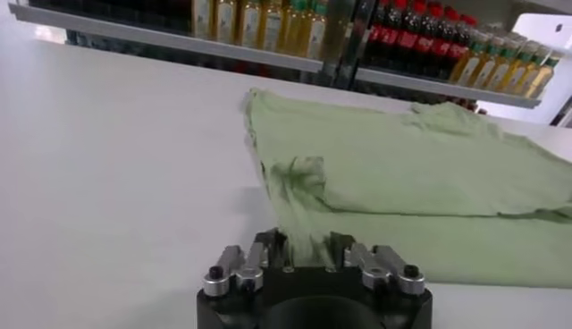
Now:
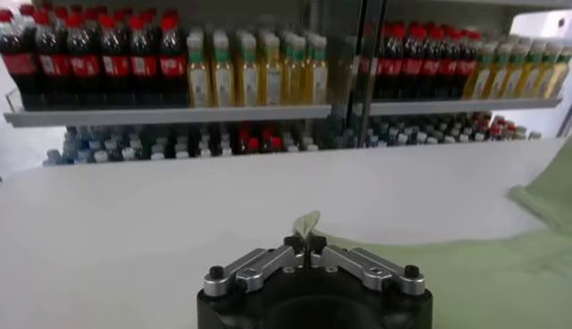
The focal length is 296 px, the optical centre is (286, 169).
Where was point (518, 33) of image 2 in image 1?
[519, 31]
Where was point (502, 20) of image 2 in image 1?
[508, 16]
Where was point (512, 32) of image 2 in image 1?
[514, 30]
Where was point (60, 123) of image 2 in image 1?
[61, 26]
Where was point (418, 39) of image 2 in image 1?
[417, 14]
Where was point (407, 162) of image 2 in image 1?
[365, 104]
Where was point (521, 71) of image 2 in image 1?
[508, 66]
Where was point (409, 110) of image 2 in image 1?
[396, 82]
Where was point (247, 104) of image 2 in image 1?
[244, 43]
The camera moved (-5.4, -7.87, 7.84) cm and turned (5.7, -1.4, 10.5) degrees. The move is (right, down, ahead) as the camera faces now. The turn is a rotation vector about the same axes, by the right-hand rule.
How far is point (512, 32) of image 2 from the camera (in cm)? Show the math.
In image 1: (514, 30)
Lens distortion: small
Without the rotation = (514, 30) rotated by (-5.7, 1.4, -10.5) degrees = (489, 24)
Disparity in x = 489 - 512 = -23 px
Pixels from centre = 489 - 286 = 203 px
Depth = (focal length * move right - pixels from centre * move ahead) / disparity = (296 * (-5.4) - 203 * 7.84) / (-23) = (-1598.4 - 1591.52) / (-23) = -3189.92 / (-23) = 138.7 cm
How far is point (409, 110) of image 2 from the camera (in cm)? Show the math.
In image 1: (396, 82)
Lens distortion: small
Without the rotation = (396, 82) rotated by (-5.7, 1.4, -10.5) degrees = (386, 94)
Disparity in x = 386 - 409 = -23 px
Pixels from centre = 386 - 286 = 100 px
Depth = (focal length * move right - pixels from centre * move ahead) / disparity = (296 * (-5.4) - 100 * 7.84) / (-23) = (-1598.4 - 784) / (-23) = -2382.4 / (-23) = 103.6 cm
